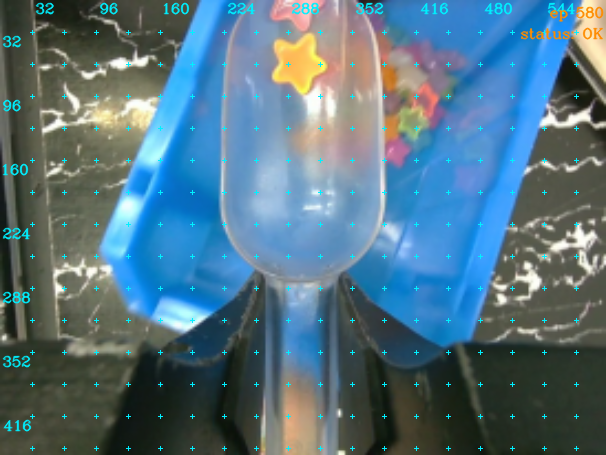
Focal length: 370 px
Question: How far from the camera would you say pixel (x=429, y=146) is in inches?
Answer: It's 10.2 inches away.

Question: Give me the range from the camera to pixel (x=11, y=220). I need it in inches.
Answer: Close to 11.4 inches.

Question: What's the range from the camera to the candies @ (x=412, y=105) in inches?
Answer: 10.0 inches.

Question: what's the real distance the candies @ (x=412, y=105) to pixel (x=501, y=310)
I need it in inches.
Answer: I get 7.2 inches.

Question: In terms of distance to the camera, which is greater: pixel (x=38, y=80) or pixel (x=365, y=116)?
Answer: The farther one is pixel (x=38, y=80).

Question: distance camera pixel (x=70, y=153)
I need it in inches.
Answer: Approximately 11.3 inches.

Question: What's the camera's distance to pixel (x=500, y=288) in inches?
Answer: Estimated at 11.9 inches.

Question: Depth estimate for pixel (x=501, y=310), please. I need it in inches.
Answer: 11.9 inches or so.

